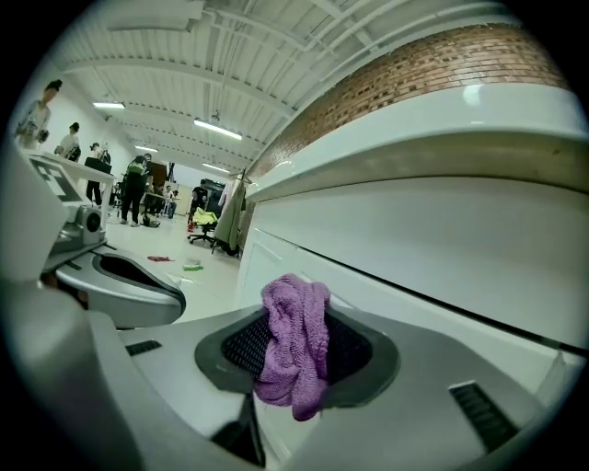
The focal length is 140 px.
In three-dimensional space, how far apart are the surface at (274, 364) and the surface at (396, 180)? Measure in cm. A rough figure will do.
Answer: 18
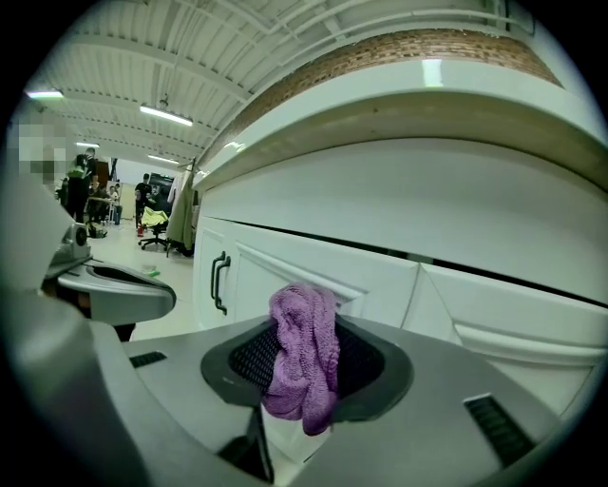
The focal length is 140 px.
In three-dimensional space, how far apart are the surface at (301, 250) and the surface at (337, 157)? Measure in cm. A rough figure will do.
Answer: 10
